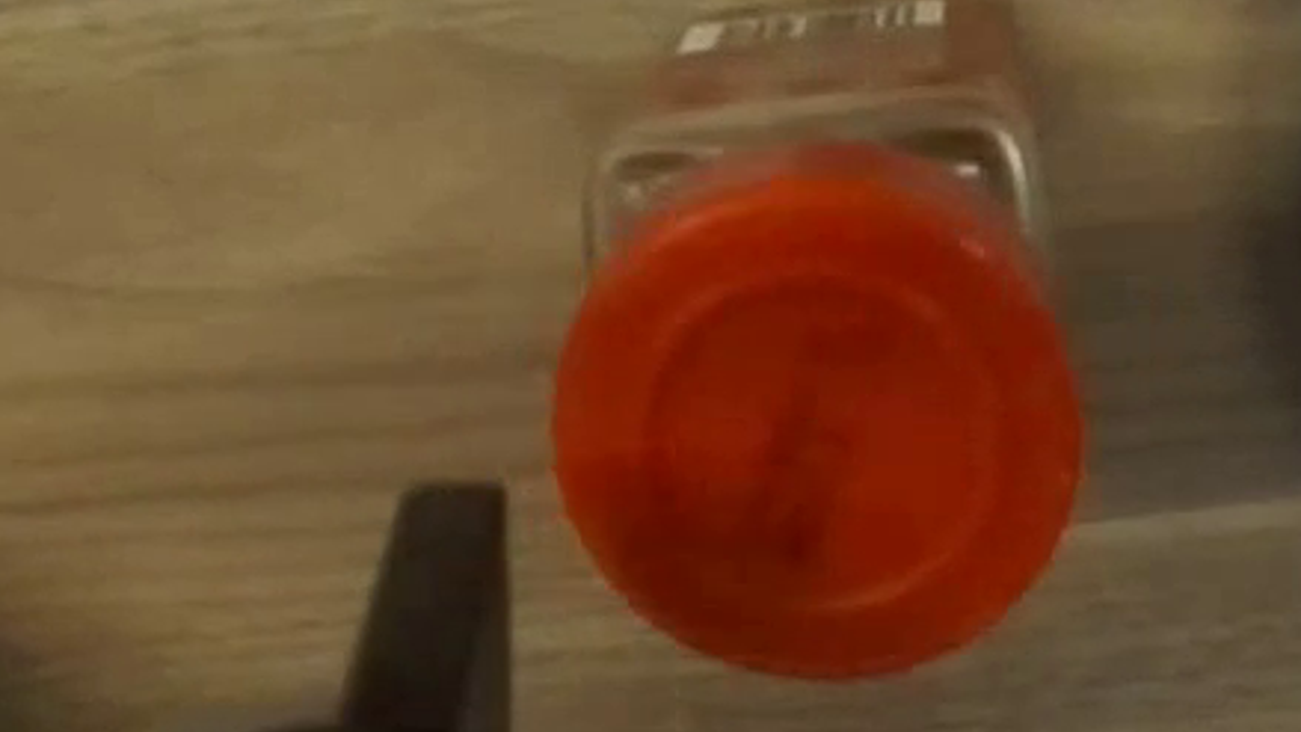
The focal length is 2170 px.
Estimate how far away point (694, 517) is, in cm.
17.8
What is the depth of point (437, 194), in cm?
28.6
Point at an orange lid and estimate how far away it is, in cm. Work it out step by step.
Pixel: (813, 366)
Edges: (761, 160), (864, 674)
Size in pixels = √((864 − 761)² + (674 − 160)²) = 524 px
Real size ≈ 4.4 cm
Distance = focal length × real size ÷ size in pixels = 2170 × 4.4 ÷ 524 = 18.2 cm
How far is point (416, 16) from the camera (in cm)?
28.0
